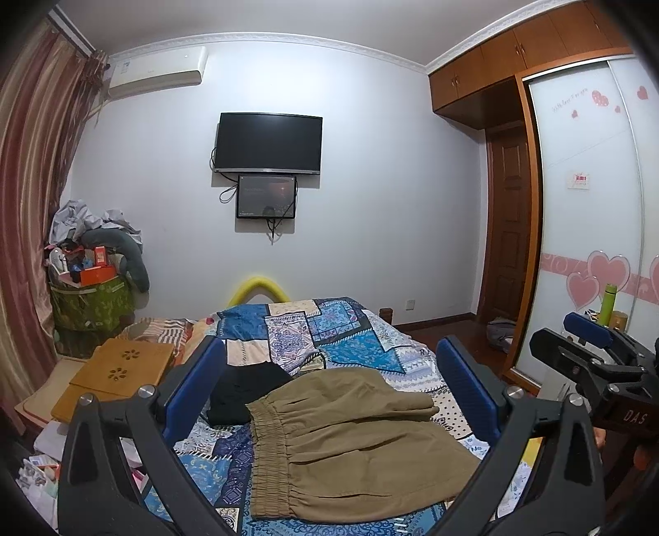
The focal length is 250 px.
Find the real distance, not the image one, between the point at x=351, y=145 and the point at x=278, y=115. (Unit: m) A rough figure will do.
Between the point at x=351, y=145 and the point at x=278, y=115, the distance is 0.6 m.

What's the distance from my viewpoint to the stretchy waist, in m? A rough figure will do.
The distance from the camera to the stretchy waist comes out to 0.3 m.

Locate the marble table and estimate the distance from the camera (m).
The camera can't see the marble table from here.

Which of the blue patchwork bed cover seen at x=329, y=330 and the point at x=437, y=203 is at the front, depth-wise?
Weighing the blue patchwork bed cover seen at x=329, y=330 against the point at x=437, y=203 for camera distance, the nearer is the blue patchwork bed cover seen at x=329, y=330.

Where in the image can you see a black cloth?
x=243, y=391

